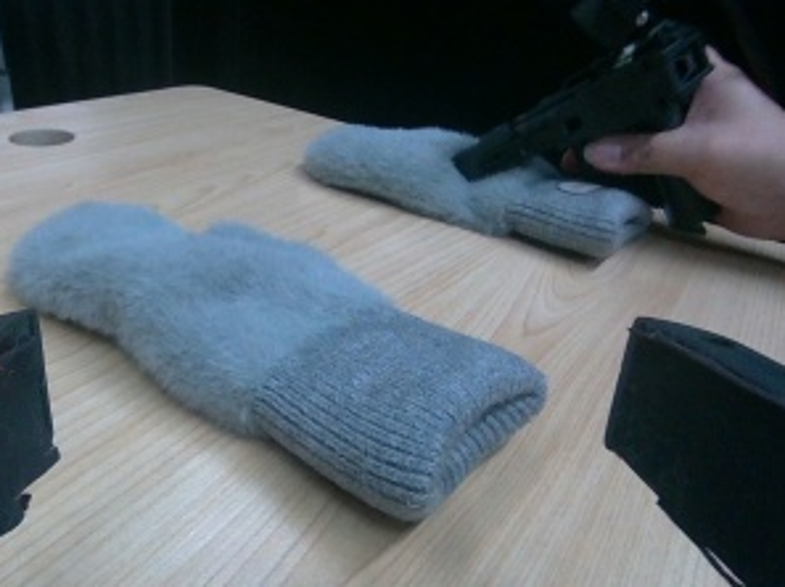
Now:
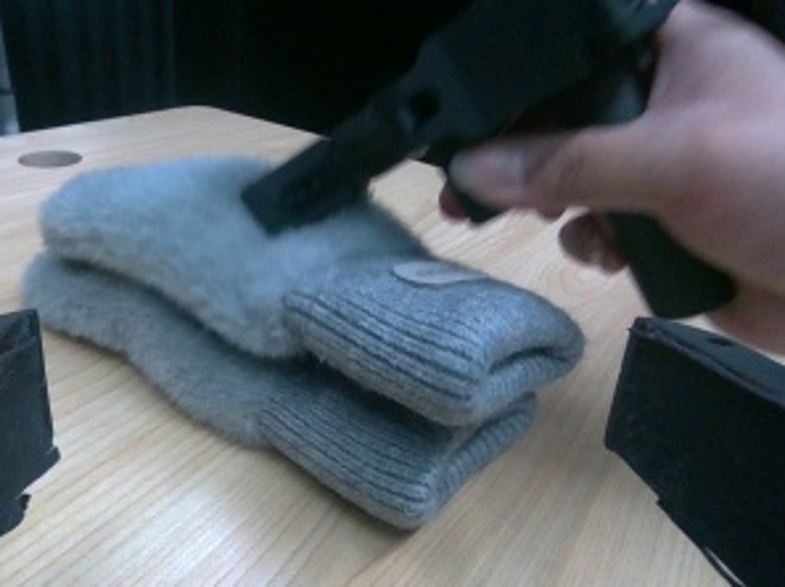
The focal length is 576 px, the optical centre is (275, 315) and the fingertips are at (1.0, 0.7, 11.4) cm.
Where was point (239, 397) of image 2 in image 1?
[232, 385]
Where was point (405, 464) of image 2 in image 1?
[406, 452]
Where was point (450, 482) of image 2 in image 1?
[455, 471]
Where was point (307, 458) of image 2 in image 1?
[304, 448]
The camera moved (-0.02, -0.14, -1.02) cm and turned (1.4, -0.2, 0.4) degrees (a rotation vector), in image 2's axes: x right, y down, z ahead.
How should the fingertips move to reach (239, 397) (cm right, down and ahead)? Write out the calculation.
Match in image 1: (232, 385)
Lens distortion: small
Corrected for the turn = (232, 385) rotated by (-1.4, 0.2, -0.4) degrees = (234, 400)
Shift in x = 234 - 239 = -5 px, too small to triangulate
Estimated depth: about 19.8 cm
Right of the camera = (x - centre x) * depth / focal length = (239 - 275) * 19.8 / 576 = -1.2 cm
Down from the camera = (y - centre y) * depth / focal length = (397 - 315) * 19.8 / 576 = 2.8 cm
Offset = (right, down, depth) - fingertips = (-1.2, 2.8, 19.8) - (1.0, 0.7, 11.4) = (-2.2, 2.1, 8.4) cm
Is that point where the fingertips would close? no
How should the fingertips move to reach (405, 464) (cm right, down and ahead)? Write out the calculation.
Match in image 1: (406, 452)
Lens distortion: small
Corrected for the turn = (406, 452) rotated by (-1.4, 0.2, -0.4) degrees = (410, 466)
Shift in x = 410 - 405 = 5 px, too small to triangulate
Estimated depth: about 16.3 cm
Right of the camera = (x - centre x) * depth / focal length = (405 - 275) * 16.3 / 576 = 3.7 cm
Down from the camera = (y - centre y) * depth / focal length = (464 - 315) * 16.3 / 576 = 4.2 cm
Offset = (right, down, depth) - fingertips = (3.7, 4.2, 16.3) - (1.0, 0.7, 11.4) = (2.7, 3.5, 4.9) cm
Is that point where the fingertips would close? no
